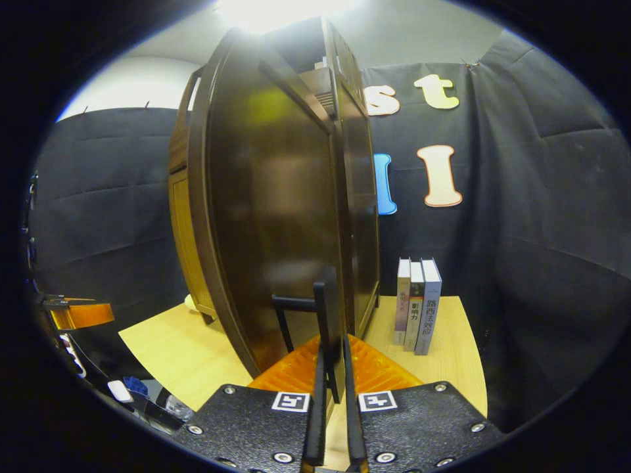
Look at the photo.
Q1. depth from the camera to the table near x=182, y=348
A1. The camera is 47.4 centimetres from the table near x=182, y=348.

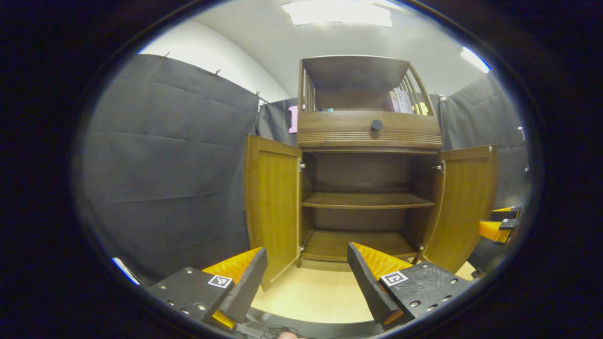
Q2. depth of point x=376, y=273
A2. The camera is 6.9 centimetres from point x=376, y=273.

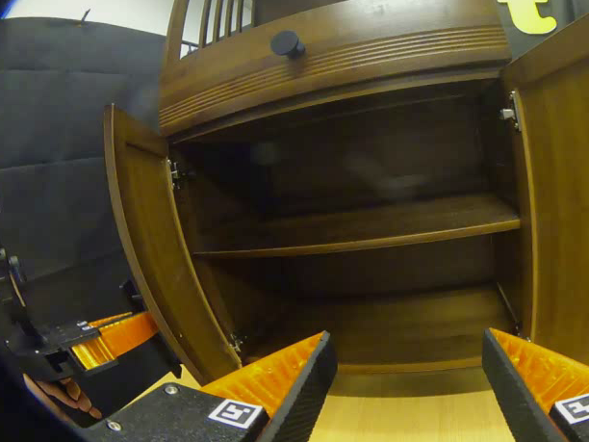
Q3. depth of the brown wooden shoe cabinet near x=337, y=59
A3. The camera is 34.8 centimetres from the brown wooden shoe cabinet near x=337, y=59.

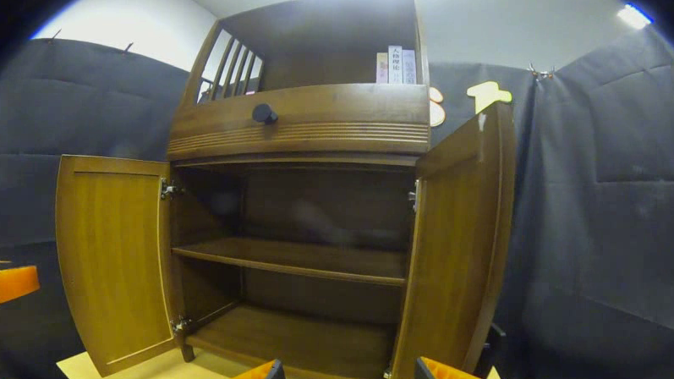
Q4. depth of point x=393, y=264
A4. The camera is 54.0 centimetres from point x=393, y=264.

